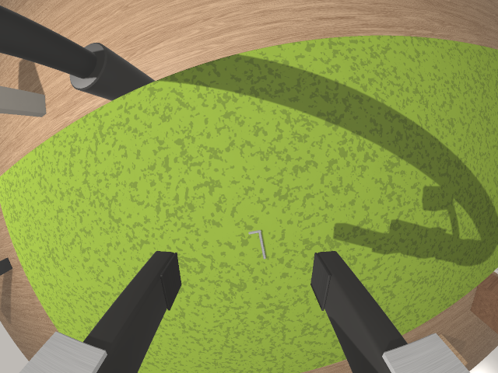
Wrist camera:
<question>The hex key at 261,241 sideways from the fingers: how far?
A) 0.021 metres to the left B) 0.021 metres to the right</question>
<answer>B</answer>
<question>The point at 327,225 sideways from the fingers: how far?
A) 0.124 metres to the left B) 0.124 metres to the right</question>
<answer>B</answer>
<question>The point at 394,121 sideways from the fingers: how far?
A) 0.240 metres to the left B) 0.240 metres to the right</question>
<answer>B</answer>
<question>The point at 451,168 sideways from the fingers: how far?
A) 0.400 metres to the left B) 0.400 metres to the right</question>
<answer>B</answer>
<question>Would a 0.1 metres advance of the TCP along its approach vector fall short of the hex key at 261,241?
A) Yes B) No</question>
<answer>A</answer>
